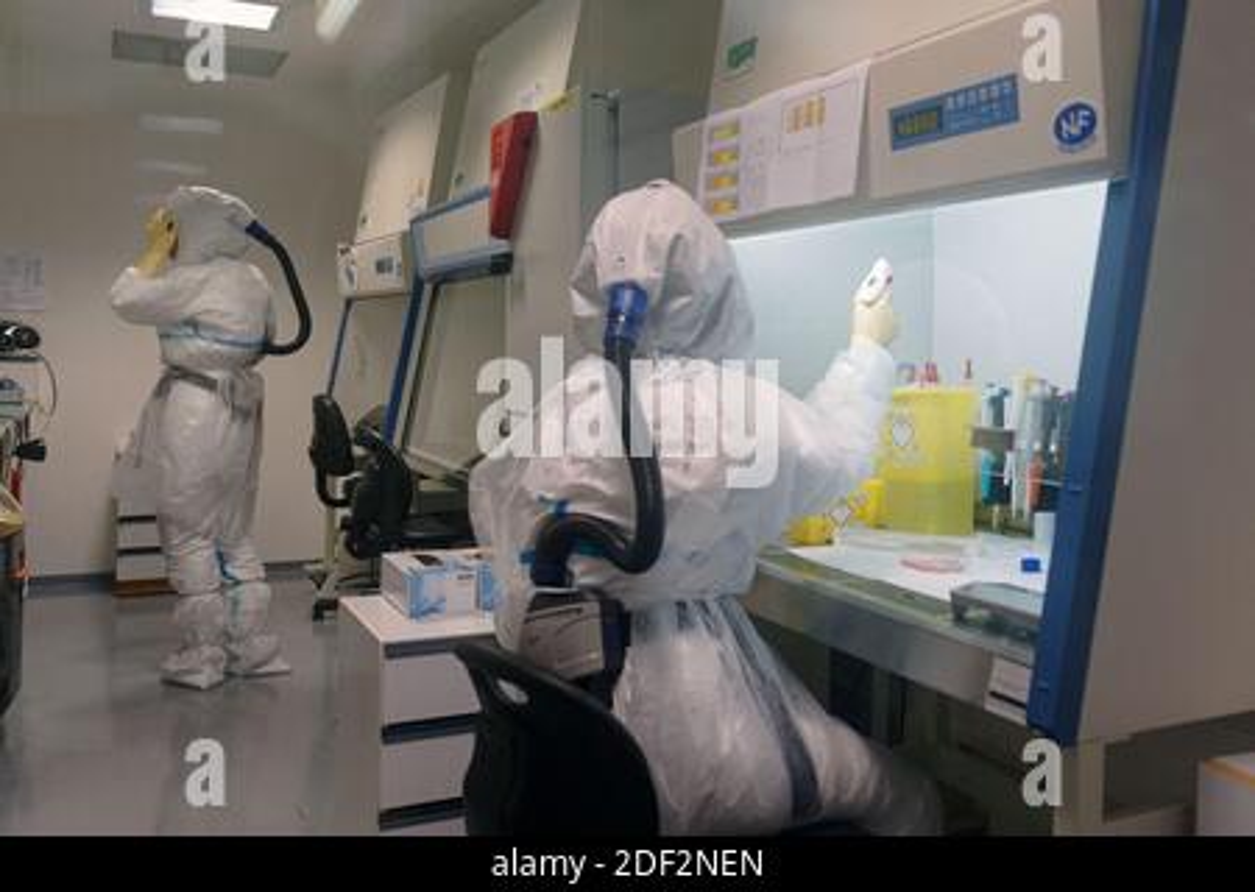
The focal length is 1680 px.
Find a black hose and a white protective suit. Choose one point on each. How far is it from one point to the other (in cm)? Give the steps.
Black hose: at (598, 528), depth ≈ 244.4 cm
White protective suit: at (712, 542), depth ≈ 250.2 cm
Offset in the image plane ≈ 17.1 cm
Depth offset = 250.2 − 244.4 = 5.8 cm
Total distance = √(offset in the image plane² + depth offset²) = √(17.1² + 5.8²) = 18.1 cm
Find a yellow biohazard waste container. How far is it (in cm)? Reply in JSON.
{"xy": [930, 461], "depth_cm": 298.7}
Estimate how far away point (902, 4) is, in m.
2.602
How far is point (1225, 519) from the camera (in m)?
2.339
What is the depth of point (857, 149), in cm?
262.1
